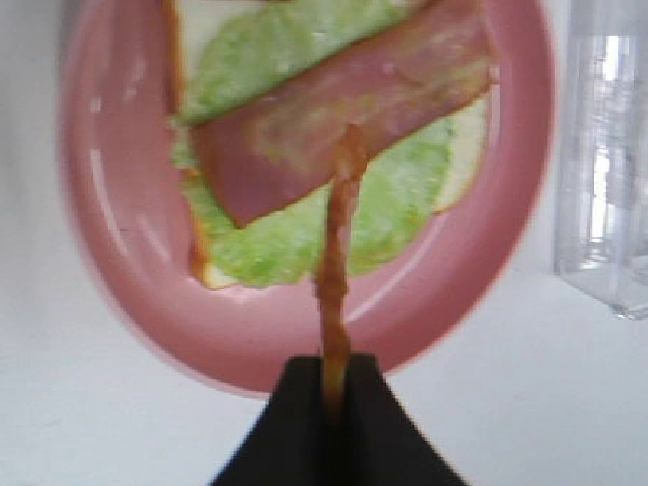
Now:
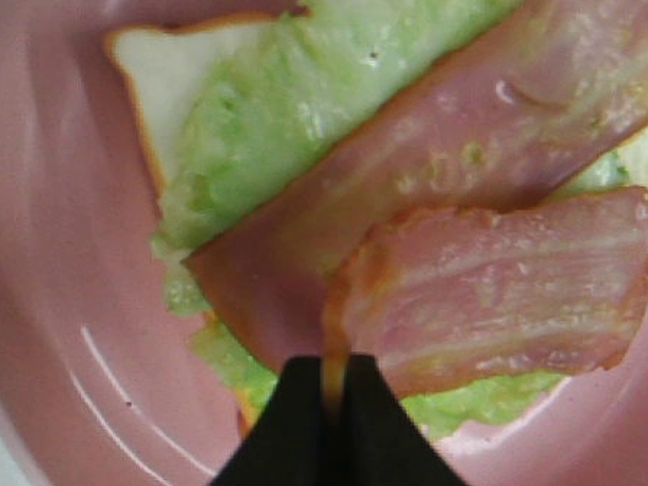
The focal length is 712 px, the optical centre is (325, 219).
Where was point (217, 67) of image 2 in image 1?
[229, 21]
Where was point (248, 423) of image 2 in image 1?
[206, 246]
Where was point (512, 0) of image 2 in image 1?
[404, 16]
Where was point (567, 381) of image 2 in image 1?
[406, 271]
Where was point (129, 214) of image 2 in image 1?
[153, 103]
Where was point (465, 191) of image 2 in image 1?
[358, 123]
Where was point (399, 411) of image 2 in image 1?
on the gripper
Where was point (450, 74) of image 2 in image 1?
[361, 52]
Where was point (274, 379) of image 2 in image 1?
[229, 217]
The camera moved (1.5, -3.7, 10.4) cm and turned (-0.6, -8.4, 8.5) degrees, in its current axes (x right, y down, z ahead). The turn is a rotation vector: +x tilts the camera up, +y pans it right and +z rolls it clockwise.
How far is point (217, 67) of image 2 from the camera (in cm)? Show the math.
In image 1: (229, 21)
Lens distortion: small
Without the rotation = (229, 21) rotated by (0.6, 8.4, -8.5) degrees = (305, 24)
Disparity in x = 305 - 217 = 88 px
Pixels from centre = 305 - 325 = -20 px
Depth = (focal length × move right - pixels from centre × move ahead) / disparity = (712 × 1.5 - (-20) × 10.4) / 88 = (1068 - (-208)) / 88 = 1276 / 88 = 14.5 cm
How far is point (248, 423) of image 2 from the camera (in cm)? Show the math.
In image 1: (206, 246)
Lens distortion: small
Without the rotation = (206, 246) rotated by (0.6, 8.4, -8.5) degrees = (316, 248)
Disparity in y = 248 - 423 = -175 px
Pixels from centre = 248 - 219 = 29 px
Depth = (focal length × move down - pixels from centre × move ahead) / disparity = (712 × (-3.7) - 29 × 10.4) / (-175) = (-2634.4 - 301.6) / (-175) = -2936 / (-175) = 16.8 cm
